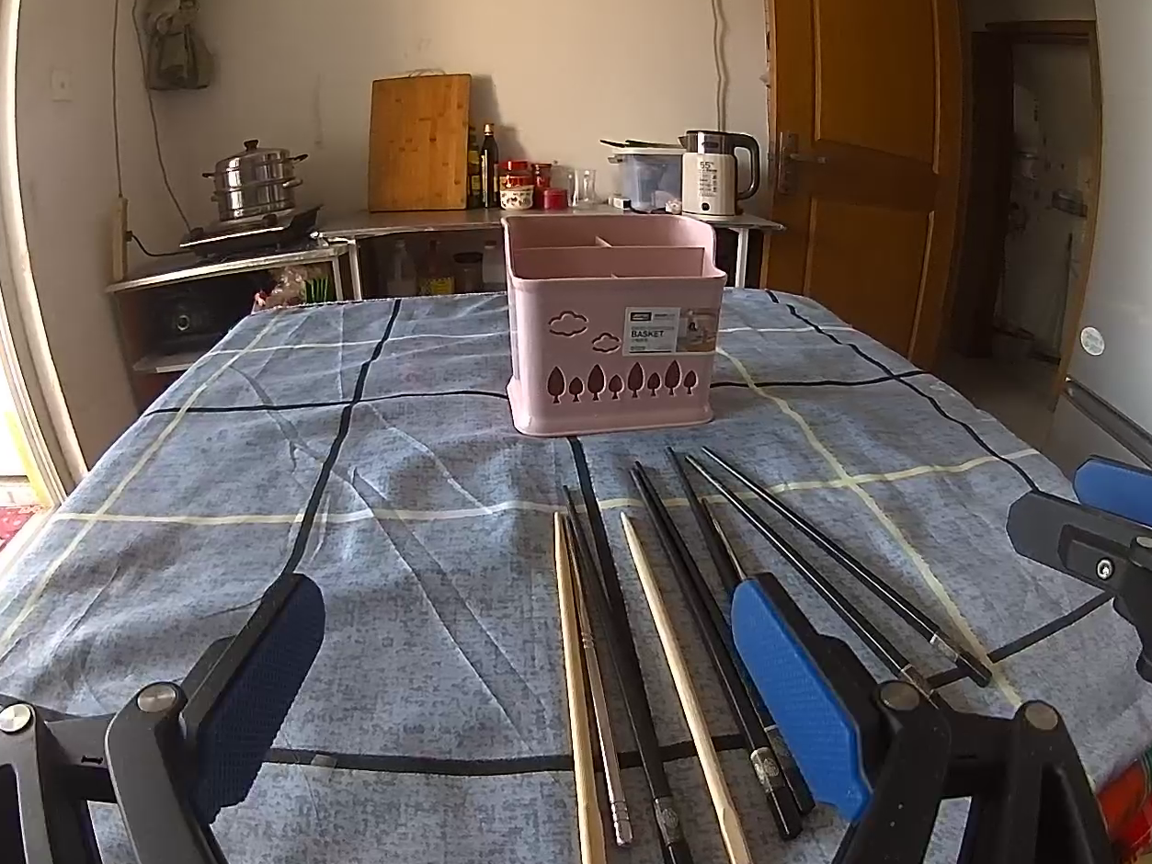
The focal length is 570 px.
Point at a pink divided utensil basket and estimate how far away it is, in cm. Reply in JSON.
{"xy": [616, 300], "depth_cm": 35.8}
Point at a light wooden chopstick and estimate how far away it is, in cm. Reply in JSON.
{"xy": [728, 818], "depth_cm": 14.6}
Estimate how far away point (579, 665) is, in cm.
21.4
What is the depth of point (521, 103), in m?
1.569
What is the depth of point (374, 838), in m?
0.144
